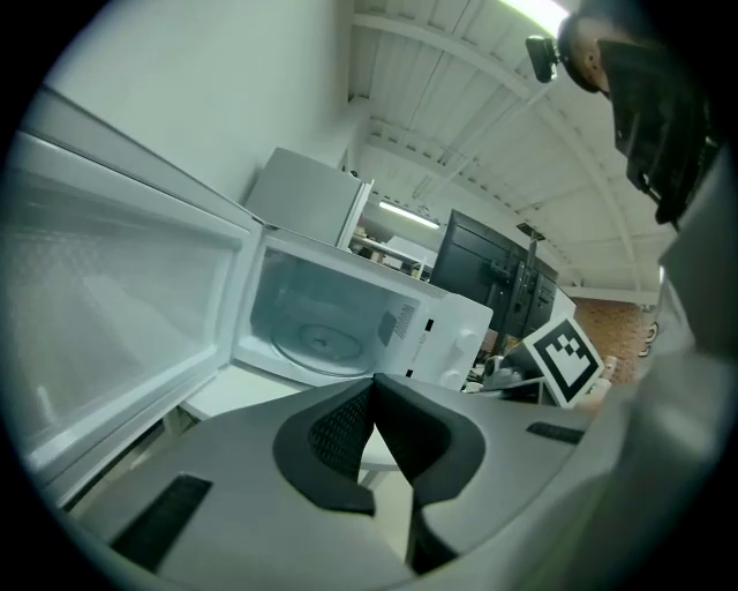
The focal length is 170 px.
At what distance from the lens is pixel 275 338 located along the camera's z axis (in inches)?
13.23

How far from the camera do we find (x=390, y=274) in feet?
0.94

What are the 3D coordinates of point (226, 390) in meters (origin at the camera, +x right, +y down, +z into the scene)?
(-0.215, 0.145, 0.198)

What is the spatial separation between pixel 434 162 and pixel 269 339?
105.85 inches

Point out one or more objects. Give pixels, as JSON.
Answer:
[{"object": "glass turntable plate", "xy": [321, 341]}]

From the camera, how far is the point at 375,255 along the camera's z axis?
11.031 ft

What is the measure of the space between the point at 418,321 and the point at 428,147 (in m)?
2.42

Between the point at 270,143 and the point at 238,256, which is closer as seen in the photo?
the point at 238,256

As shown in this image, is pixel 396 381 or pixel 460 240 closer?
pixel 396 381

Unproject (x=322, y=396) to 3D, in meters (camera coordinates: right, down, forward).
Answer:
(-0.023, 0.050, 0.077)

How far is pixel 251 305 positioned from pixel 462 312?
0.37 metres

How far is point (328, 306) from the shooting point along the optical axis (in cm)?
52.8

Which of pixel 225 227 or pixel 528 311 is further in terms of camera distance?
pixel 528 311

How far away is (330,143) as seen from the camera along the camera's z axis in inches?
47.92

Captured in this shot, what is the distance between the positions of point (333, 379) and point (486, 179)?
283.5cm

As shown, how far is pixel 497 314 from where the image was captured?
3.364ft

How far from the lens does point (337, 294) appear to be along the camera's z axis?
1.740 ft

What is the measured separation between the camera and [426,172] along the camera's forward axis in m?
2.03
